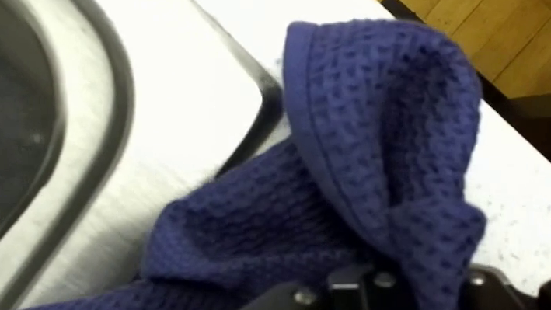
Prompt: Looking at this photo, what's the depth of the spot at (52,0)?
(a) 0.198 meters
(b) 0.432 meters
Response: a

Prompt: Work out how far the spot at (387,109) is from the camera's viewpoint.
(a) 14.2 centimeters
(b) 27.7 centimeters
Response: a

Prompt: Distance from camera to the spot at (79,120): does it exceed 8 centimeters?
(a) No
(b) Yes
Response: b

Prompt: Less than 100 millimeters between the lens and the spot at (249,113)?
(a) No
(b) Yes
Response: a

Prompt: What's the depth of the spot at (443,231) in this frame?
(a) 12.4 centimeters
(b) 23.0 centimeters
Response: a

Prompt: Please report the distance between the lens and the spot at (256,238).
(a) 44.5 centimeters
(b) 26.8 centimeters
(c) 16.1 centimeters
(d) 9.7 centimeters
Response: c

